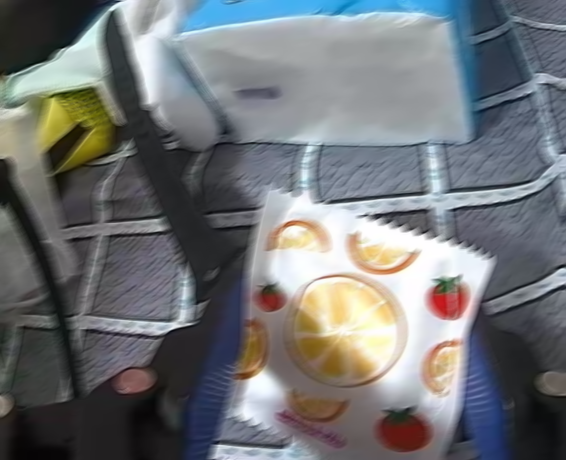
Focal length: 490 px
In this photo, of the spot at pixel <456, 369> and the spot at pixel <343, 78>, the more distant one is the spot at pixel <343, 78>.
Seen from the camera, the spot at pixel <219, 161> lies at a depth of 180mm.
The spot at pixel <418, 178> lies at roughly 152mm from the camera.
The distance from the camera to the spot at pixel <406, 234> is 107mm.
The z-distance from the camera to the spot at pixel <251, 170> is 173mm.
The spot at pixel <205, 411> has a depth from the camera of 87mm.
